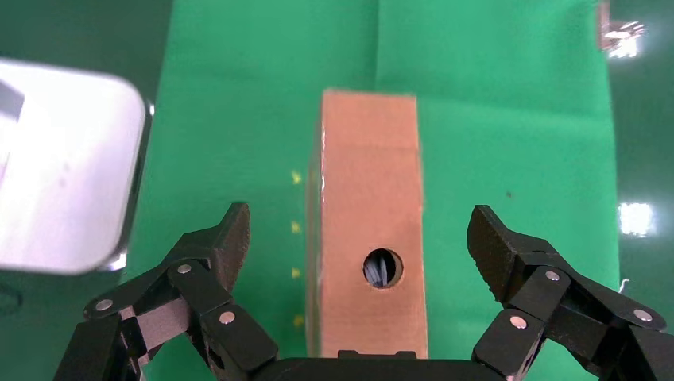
1. Length of the straight line joining the spot at (x=557, y=180) and the spot at (x=545, y=127)? (Unit: inches)
2.7 inches
2. What depth does the camera see the spot at (x=426, y=68) at? (Unit: inches)
17.4 inches
3. Between the spot at (x=426, y=68) and the spot at (x=493, y=159), how far is it? (Unit: inches)
5.6 inches
